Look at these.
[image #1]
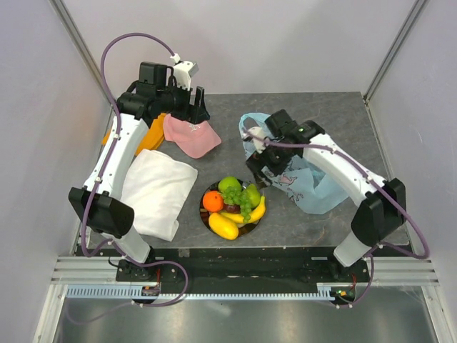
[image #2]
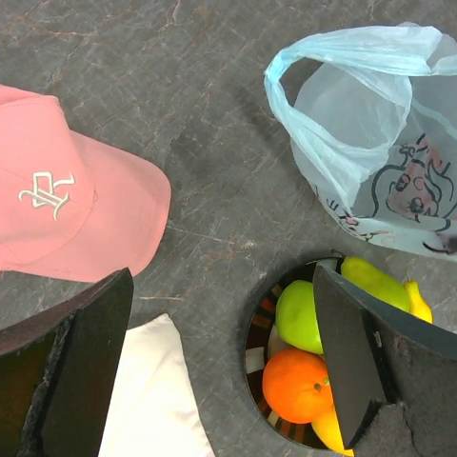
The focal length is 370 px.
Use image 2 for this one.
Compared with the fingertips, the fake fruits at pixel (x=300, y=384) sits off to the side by 76 mm right.
